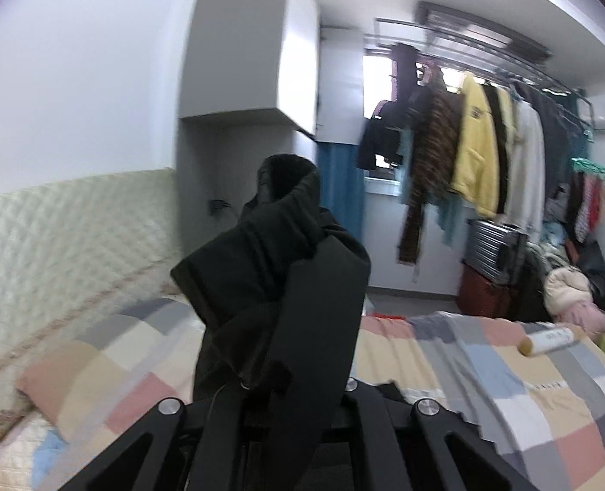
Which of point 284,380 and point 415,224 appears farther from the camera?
point 415,224

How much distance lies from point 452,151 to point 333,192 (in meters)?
1.021

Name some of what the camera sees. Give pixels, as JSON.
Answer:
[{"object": "quilted headboard", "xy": [41, 255]}]

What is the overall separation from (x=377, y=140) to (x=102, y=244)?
1.483 m

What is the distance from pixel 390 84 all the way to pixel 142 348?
4.856ft

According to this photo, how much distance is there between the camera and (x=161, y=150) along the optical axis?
947 millimetres

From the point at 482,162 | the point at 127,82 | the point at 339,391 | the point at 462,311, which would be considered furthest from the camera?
the point at 462,311

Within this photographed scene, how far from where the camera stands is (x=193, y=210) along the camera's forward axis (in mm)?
1113

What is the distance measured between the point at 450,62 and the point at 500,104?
0.672 m

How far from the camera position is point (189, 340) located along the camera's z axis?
581 millimetres

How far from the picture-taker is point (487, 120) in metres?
0.911

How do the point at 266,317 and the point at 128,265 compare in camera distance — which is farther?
the point at 128,265

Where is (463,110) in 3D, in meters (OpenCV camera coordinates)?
(0.753, -0.646, 0.964)

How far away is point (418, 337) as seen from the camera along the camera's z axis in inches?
28.75

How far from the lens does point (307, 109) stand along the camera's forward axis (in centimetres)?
129.6

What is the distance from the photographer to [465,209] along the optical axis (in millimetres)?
1894

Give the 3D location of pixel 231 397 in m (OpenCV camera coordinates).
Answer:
(-0.023, 0.048, 0.073)

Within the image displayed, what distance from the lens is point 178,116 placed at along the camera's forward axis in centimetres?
90.6
